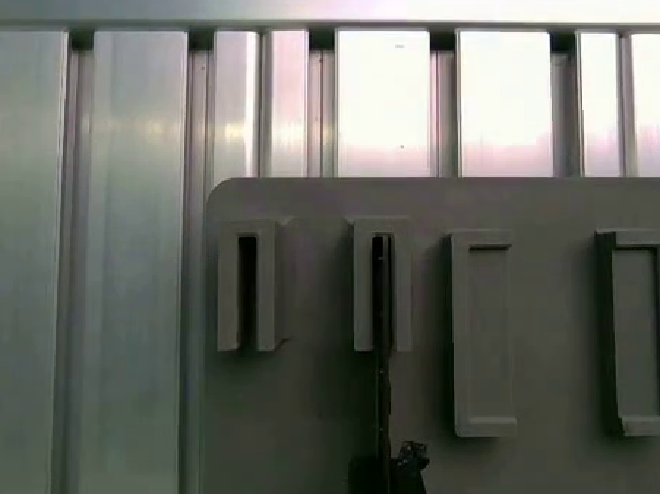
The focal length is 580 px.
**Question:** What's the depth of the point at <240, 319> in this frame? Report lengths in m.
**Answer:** It's about 0.155 metres away.

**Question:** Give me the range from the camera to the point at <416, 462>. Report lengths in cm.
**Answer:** That's 15.0 centimetres.

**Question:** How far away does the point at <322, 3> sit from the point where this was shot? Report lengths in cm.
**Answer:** That's 18.5 centimetres.

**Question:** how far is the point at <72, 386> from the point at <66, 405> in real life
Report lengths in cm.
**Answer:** Around 0.6 centimetres.

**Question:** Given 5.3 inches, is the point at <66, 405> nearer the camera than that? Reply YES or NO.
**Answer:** NO.

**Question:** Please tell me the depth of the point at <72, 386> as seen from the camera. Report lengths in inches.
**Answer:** That's 7.2 inches.

